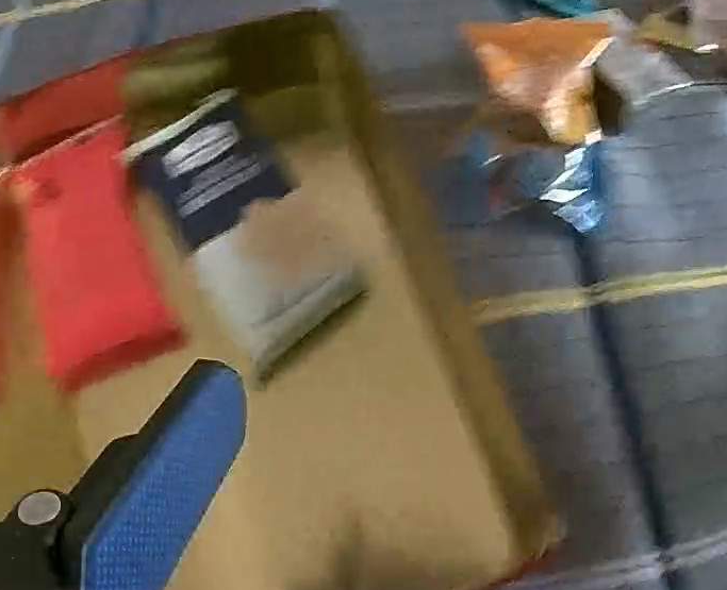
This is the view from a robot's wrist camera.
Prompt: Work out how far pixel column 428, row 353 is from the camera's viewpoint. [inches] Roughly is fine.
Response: Maybe 10in.

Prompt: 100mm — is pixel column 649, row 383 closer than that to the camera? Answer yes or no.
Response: no

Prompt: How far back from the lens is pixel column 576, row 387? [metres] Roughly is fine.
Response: About 0.24m from the camera.

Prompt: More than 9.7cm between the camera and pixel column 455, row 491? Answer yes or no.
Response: yes

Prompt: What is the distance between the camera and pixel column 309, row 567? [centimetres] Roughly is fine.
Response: I'd estimate 22cm.

